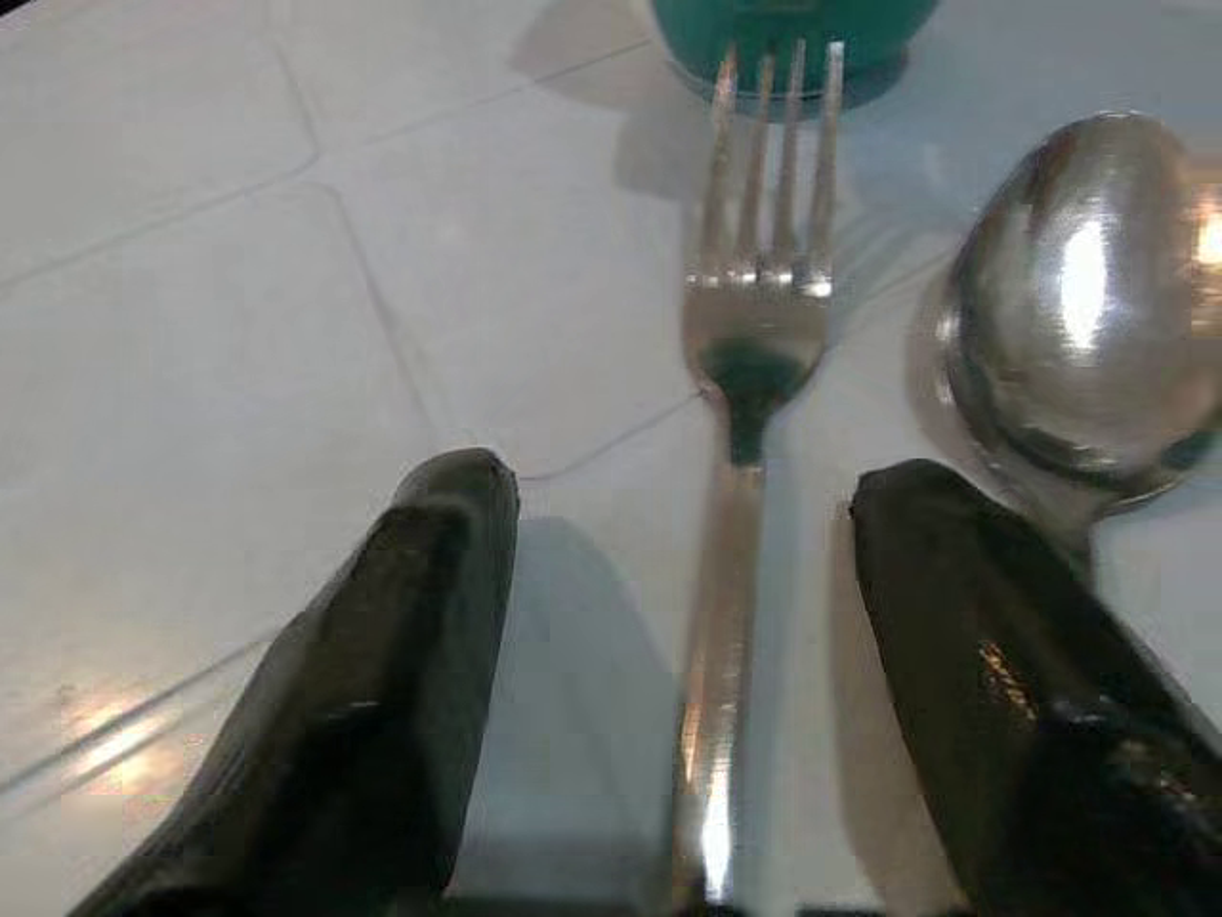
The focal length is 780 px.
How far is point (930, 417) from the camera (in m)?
0.12
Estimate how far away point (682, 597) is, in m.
0.10
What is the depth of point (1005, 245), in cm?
11.3
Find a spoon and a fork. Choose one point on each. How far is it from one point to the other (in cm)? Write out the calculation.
Spoon: pixel (1079, 339), depth: about 10.4 cm
Fork: pixel (753, 304), depth: about 12.6 cm
Gap in the image plane: about 4.1 cm
Depth gap = 12.6 - 10.4 = 2.2 cm
Total distance = sqrt(gap in the image plane^2 + depth gap^2) = sqrt(4.1^2 + 2.2^2) = 4.7 cm
